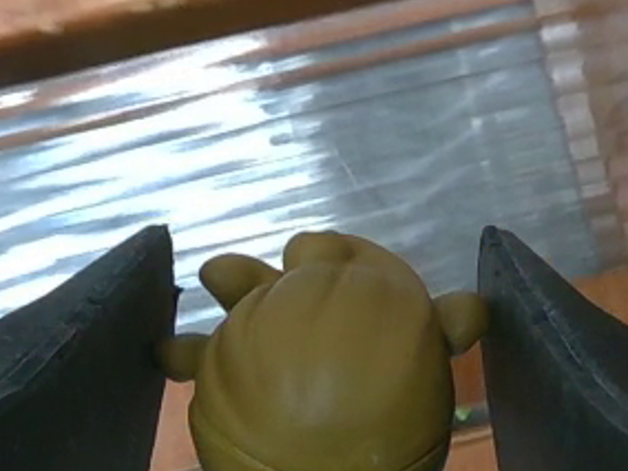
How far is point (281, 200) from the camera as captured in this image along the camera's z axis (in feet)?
1.127

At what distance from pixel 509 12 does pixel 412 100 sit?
0.054m

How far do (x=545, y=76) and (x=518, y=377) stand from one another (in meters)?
0.251

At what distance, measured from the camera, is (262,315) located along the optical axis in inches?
4.75

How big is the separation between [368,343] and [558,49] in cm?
24.1

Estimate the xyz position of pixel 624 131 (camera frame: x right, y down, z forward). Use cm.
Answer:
(10.3, -3.5, 28.2)

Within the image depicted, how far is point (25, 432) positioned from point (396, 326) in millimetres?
53

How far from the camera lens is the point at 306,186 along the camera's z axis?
0.343 meters

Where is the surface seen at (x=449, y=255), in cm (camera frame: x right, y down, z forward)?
(5.3, 0.7, 33.7)

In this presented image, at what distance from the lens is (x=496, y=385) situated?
12.8 cm

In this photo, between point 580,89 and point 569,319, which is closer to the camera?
point 569,319

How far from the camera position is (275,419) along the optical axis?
0.371 ft

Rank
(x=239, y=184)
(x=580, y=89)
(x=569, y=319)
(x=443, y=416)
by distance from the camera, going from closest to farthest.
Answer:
(x=569, y=319), (x=443, y=416), (x=580, y=89), (x=239, y=184)

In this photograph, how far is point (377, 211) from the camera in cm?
34.0

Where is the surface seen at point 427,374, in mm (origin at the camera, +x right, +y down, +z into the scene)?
(15, 19, 119)

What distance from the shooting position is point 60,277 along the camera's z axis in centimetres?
34.7

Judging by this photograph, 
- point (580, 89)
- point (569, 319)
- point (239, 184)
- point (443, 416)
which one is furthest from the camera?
point (239, 184)

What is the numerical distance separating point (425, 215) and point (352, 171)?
3.3 centimetres

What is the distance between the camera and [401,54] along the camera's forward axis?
0.344 meters

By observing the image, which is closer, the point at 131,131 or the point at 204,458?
the point at 204,458

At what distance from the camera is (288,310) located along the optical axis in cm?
12.1
